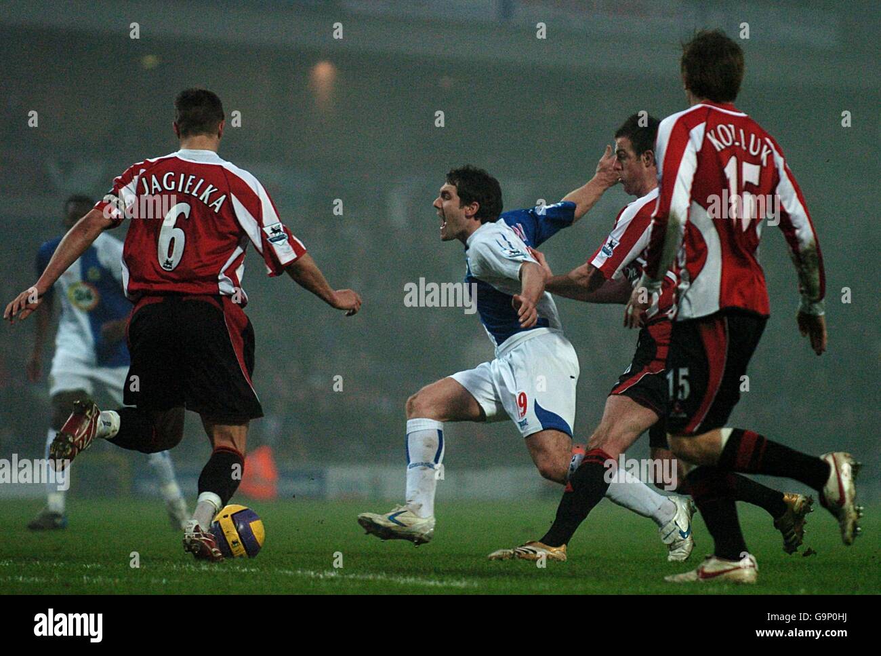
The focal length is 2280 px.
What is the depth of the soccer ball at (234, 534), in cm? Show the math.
Endpoints: (211, 531), (265, 531)
True size ≈ 27.7 cm
Size in pixels = 265 − 211 = 54 px
Depth = focal length × true size ÷ size in pixels = 2280 × 27.7 ÷ 54 = 1169.6 cm
